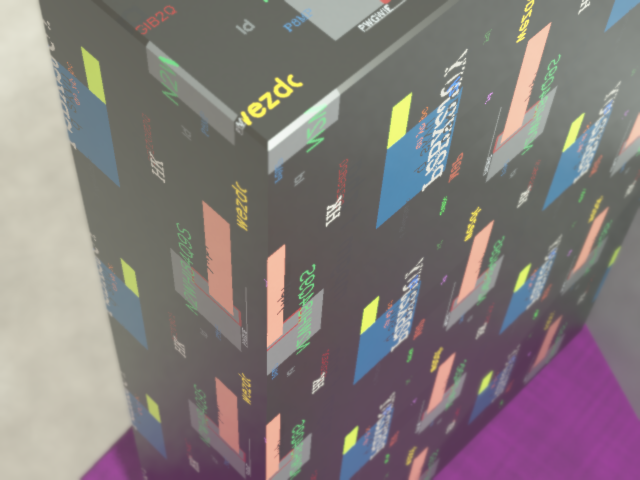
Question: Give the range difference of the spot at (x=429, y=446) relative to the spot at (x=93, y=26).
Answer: It's 217 mm deeper.

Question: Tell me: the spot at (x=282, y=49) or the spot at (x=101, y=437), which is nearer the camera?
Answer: The spot at (x=282, y=49) is nearer the lens.

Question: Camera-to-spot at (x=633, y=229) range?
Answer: Roughly 441 mm.

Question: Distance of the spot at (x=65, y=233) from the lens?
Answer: Roughly 1575 mm.

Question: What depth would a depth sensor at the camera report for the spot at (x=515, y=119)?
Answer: Roughly 263 mm.

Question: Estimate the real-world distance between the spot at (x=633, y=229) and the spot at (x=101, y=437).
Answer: They're about 1082 mm apart.

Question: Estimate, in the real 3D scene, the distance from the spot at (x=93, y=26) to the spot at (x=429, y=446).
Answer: That's roughly 251 mm.

